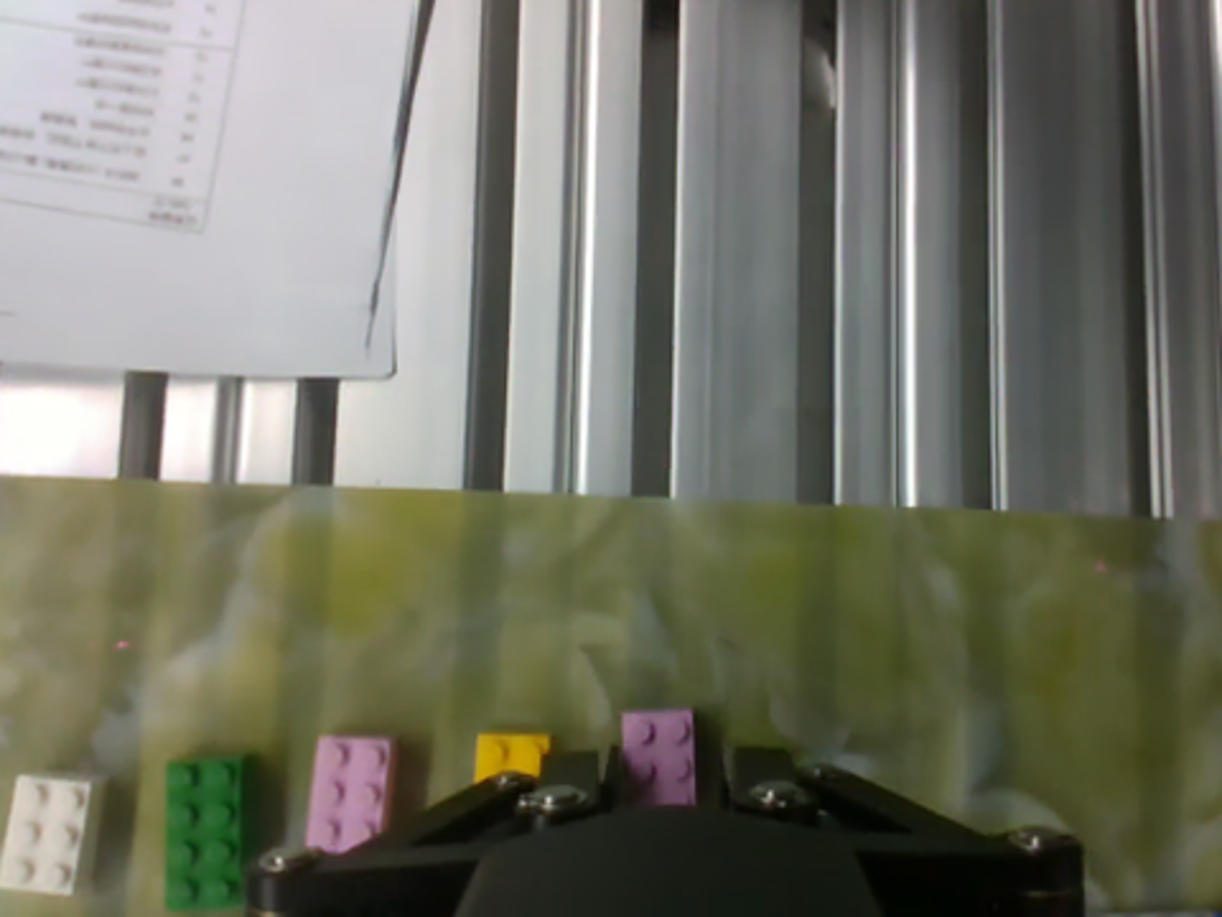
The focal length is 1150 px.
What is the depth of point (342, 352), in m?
0.276
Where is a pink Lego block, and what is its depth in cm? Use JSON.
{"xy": [660, 739], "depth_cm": 25.8}
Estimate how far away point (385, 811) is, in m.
0.255
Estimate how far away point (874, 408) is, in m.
0.280
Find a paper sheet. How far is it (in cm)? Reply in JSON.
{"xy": [123, 179], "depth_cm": 27.8}
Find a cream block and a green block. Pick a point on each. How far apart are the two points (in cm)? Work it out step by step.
Cream block: pixel (52, 834), depth: about 25.0 cm
Green block: pixel (207, 829), depth: about 25.1 cm
Difference in the image plane: about 3.3 cm
Depth difference = 25.1 - 25.0 = 0.1 cm
Distance = sqrt(difference in the image plane^2 + depth difference^2) = sqrt(3.3^2 + 0.1^2) = 3.3 cm
